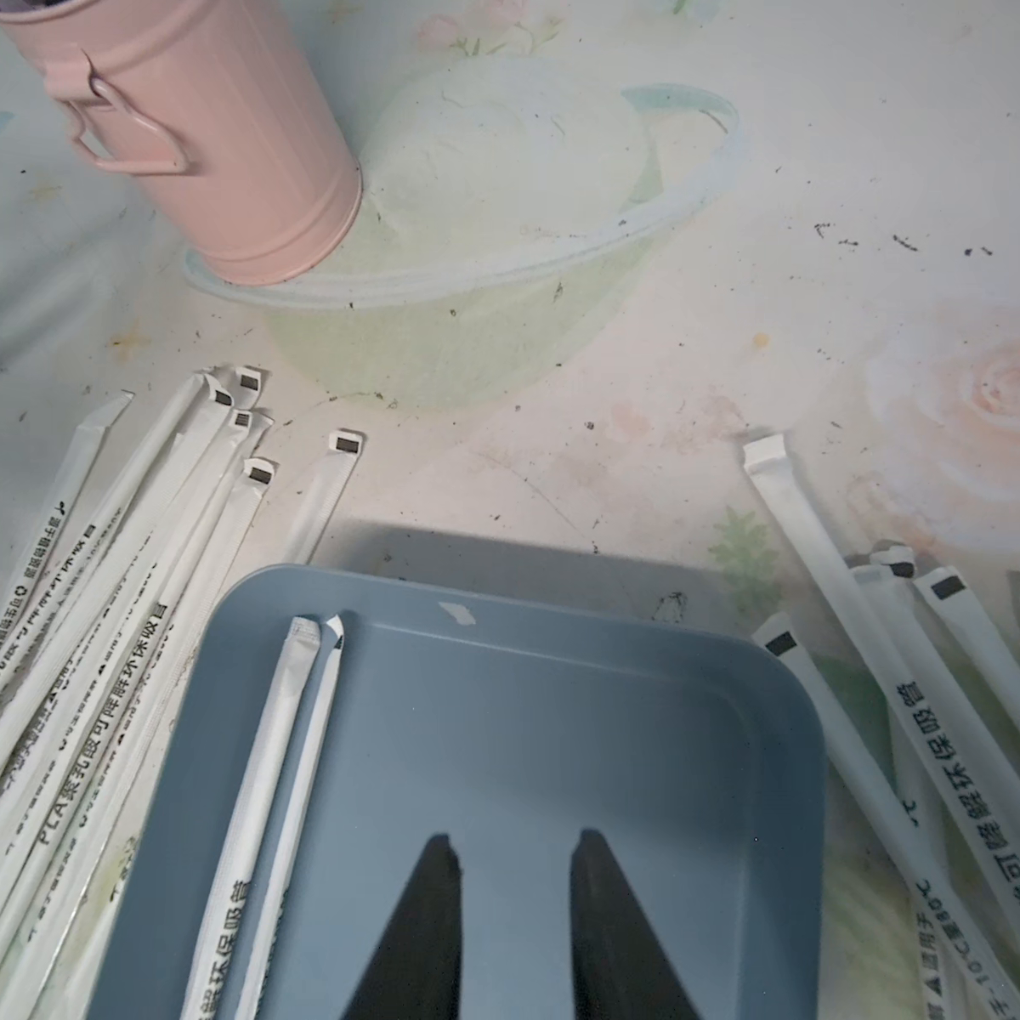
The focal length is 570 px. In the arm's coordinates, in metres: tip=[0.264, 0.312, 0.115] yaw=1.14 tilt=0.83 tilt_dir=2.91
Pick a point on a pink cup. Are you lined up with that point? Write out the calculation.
Pink cup: pixel (183, 79)
Going straight down, the gripper lands at: (566, 804)
Offset right in the image: about -0.119 m
Offset up in the image: about 0.220 m
Image right, in the arm's axes = (cos(yaw), sin(yaw)) = (cos(1.14), sin(1.14)) = (0.418, 0.909)
Image up, in the arm's axes = (-sin(yaw), cos(yaw)) = (-0.909, 0.418)
Move = offset right * image right + offset up * image up = -0.119 * (0.418, 0.909) + 0.220 * (-0.909, 0.418) = (-0.250, -0.016) m
Target = tip + move = (0.264, 0.312) + (-0.250, -0.016) = (0.014, 0.296) m
Length of the move = sqrt((-0.250)^2 + (-0.016)^2) = 0.251 m
Lined up (within 0.02 m)? 0.251 >= 0.02, so no
